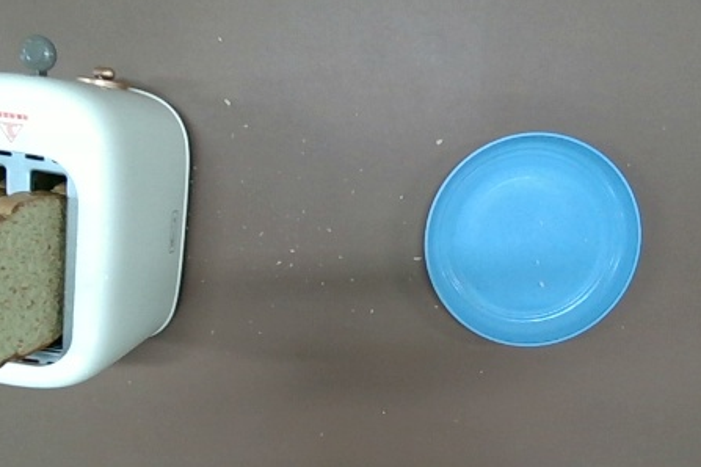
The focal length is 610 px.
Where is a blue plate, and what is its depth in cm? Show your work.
Location: (533, 220)
Edge pixels: (425, 239), (640, 239)
Size in pixels = 640 - 425 = 215 px
True size ≈ 19.9 cm
Depth = focal length × true size / size in pixels = 610 × 19.9 / 215 = 56.5 cm
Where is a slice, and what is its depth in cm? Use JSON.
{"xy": [3, 259], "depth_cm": 37.8}
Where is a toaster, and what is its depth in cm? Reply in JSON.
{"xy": [98, 135], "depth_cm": 40.6}
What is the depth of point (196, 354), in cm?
60.6
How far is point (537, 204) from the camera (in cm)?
56.7
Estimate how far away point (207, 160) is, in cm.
56.5
